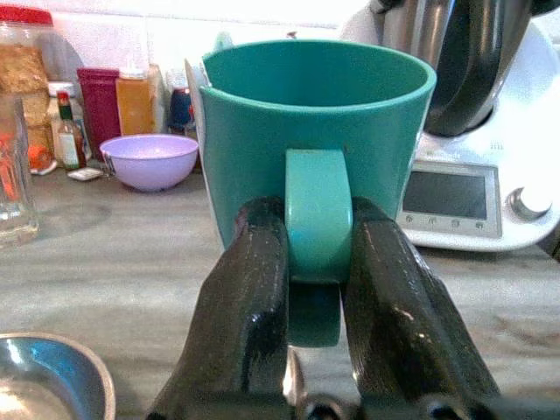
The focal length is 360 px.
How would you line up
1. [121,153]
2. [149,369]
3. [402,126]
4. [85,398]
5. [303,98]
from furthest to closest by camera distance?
[121,153] → [149,369] → [85,398] → [303,98] → [402,126]

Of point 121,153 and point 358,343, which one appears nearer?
point 358,343

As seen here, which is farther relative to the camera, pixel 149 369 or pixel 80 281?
pixel 80 281

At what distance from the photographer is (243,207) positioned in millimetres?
90

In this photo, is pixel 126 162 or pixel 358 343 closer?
pixel 358 343

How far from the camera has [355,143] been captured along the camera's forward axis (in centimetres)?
8.9

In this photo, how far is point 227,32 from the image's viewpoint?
0.63 meters

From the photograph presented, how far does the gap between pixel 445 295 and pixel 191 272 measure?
11.86 inches

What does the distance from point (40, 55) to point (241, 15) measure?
0.34m

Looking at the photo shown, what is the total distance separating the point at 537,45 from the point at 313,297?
1.678 ft

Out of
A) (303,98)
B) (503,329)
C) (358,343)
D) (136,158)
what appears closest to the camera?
(358,343)

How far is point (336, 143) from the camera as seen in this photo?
0.290ft

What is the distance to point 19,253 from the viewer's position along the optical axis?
35.6 cm

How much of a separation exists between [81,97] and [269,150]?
62.1cm

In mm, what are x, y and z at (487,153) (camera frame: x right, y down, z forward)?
(236, -59, 401)

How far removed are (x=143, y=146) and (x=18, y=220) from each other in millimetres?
232

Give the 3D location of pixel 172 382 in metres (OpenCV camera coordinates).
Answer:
(-0.017, 0.028, 0.056)

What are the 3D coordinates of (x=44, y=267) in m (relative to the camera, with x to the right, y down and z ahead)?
(-0.223, 0.058, 0.335)

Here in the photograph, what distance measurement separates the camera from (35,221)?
0.39 m

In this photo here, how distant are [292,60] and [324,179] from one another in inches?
3.28

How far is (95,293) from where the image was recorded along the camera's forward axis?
0.992ft

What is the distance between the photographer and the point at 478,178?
392 millimetres

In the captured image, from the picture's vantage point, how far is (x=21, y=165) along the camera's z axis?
36.0 centimetres
